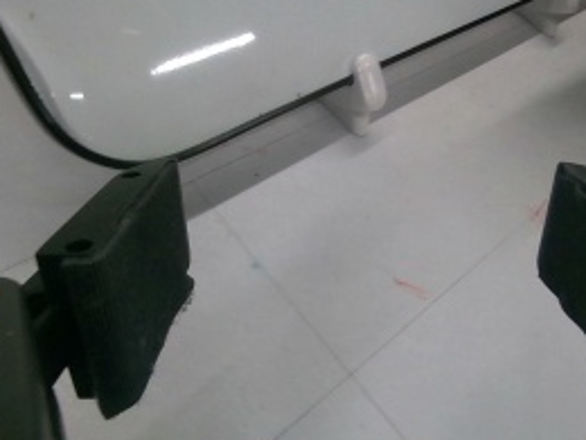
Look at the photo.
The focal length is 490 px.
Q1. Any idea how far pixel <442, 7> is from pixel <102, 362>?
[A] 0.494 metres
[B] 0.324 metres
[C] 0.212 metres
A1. C

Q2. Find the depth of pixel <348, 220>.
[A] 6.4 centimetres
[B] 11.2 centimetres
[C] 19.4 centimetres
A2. C

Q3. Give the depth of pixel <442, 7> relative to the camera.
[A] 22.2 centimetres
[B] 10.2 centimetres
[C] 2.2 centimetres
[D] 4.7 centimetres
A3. A

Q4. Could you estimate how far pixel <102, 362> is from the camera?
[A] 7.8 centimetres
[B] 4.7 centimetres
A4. A

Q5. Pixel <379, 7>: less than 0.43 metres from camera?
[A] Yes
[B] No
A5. A

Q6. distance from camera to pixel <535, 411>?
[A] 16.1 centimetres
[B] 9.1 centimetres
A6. A

